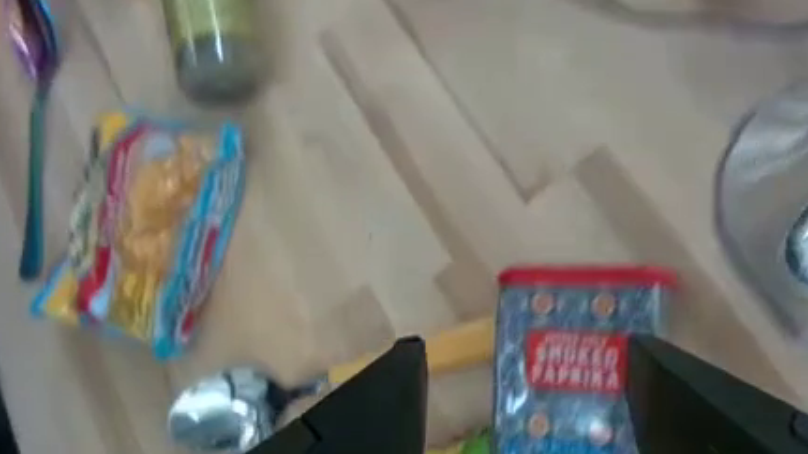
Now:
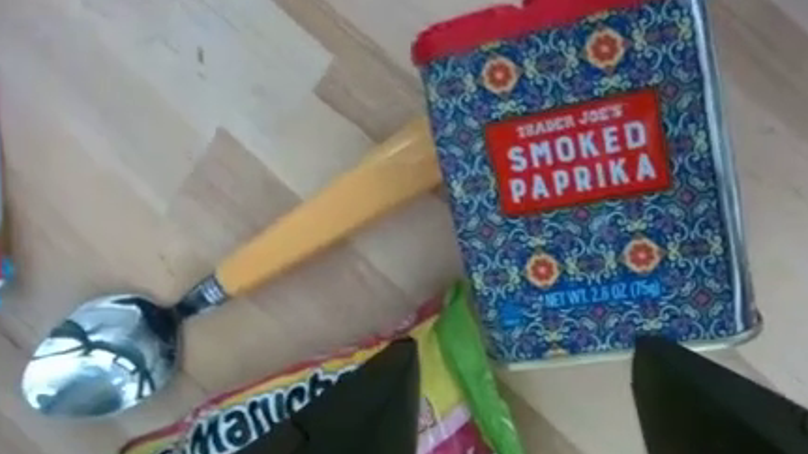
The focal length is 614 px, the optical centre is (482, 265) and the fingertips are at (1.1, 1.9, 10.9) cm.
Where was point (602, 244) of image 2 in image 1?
[578, 419]
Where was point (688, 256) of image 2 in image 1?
[626, 441]
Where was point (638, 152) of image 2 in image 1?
[610, 369]
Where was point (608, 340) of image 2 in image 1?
out of view
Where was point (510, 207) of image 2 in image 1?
[530, 381]
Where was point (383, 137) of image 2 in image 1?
[465, 319]
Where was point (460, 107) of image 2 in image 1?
[515, 315]
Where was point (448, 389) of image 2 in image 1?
out of view
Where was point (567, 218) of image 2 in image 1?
[562, 397]
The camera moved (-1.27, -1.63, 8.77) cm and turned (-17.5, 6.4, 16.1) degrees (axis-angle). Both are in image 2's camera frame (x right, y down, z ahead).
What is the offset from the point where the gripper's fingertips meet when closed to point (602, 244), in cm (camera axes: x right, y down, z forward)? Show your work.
Same point in image 1: (578, 419)
Lens distortion: small
Corrected for the turn = (578, 419) rotated by (17.5, -6.4, -16.1) degrees = (519, 208)
Disparity in x = 519 - 602 = -83 px
Pixels from centre = 519 - 482 = 37 px
Depth = (focal length * move right - pixels from centre * move ahead) / disparity = (614 * (-1.27) - 37 * 8.77) / (-83) = (-779.78 - 324.49) / (-83) = -1104.27 / (-83) = 13.3 cm
Right of the camera = (x - centre x) * depth / focal length = (602 - 482) * 13.3 / 614 = 2.6 cm
Down from the camera = (y - centre y) * depth / focal length = (244 - 265) * 13.3 / 614 = -0.5 cm
Offset = (right, down, depth) - fingertips = (2.6, -0.5, 13.3) - (1.1, 1.9, 10.9) = (1.5, -2.4, 2.4) cm
Between the fingers? no
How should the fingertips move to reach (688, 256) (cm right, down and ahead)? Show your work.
Same point in image 1: (626, 441)
Lens distortion: small
Corrected for the turn = (626, 441) rotated by (17.5, -6.4, -16.1) degrees = (568, 215)
Disparity in x = 568 - 688 = -120 px
Pixels from centre = 568 - 482 = 86 px
Depth = (focal length * move right - pixels from centre * move ahead) / disparity = (614 * (-1.27) - 86 * 8.77) / (-120) = (-779.78 - 754.22) / (-120) = -1534 / (-120) = 12.8 cm
Right of the camera = (x - centre x) * depth / focal length = (688 - 482) * 12.8 / 614 = 4.3 cm
Down from the camera = (y - centre y) * depth / focal length = (256 - 265) * 12.8 / 614 = -0.2 cm
Offset = (right, down, depth) - fingertips = (4.3, -0.2, 12.8) - (1.1, 1.9, 10.9) = (3.2, -2.1, 1.9) cm
Between the fingers? no
